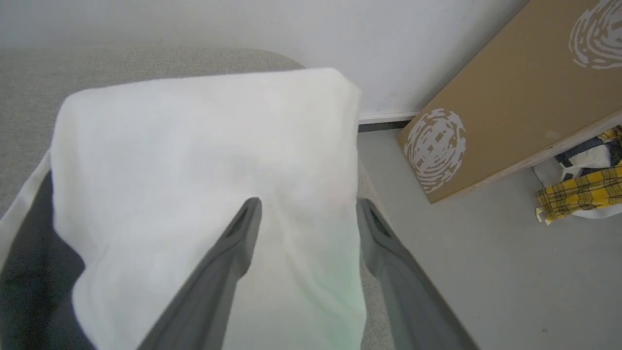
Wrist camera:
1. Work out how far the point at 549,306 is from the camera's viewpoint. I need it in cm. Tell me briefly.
Close to 64.4 cm.
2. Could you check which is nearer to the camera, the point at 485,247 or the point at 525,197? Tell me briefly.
That would be the point at 485,247.
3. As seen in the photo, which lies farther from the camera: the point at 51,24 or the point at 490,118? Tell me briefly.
I'd go with the point at 490,118.
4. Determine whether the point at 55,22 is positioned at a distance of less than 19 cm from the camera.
No
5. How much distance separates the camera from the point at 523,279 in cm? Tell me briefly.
Around 66.0 cm.
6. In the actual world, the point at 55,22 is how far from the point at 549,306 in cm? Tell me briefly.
I'd say 119.7 cm.
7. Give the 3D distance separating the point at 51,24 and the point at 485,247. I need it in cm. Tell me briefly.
~99.0 cm
